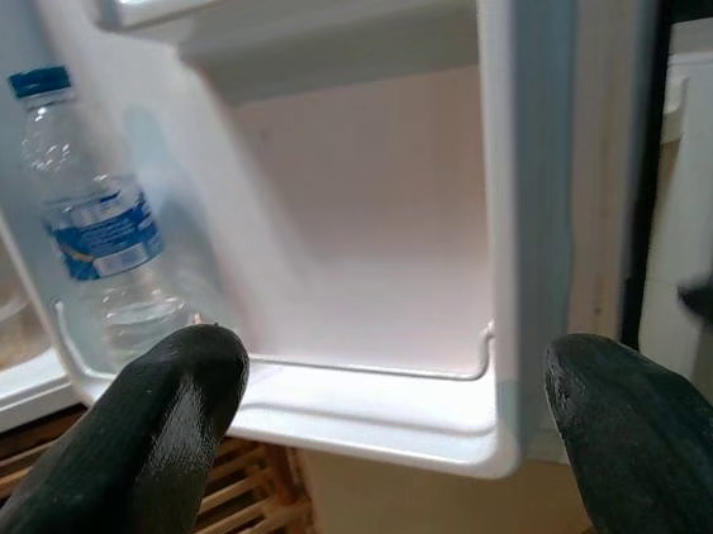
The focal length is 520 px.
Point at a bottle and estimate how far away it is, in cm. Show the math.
Position in the image: (95, 211)
Endpoints: (47, 231), (138, 186)
Size in pixels = √((138 − 47)² + (231 − 186)²) = 102 px
Actual size ≈ 5.9 cm
Depth = focal length × actual size ÷ size in pixels = 520 × 5.9 ÷ 102 = 30.1 cm
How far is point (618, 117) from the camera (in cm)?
20.7
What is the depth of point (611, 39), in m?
0.196
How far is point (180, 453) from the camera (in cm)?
7.2
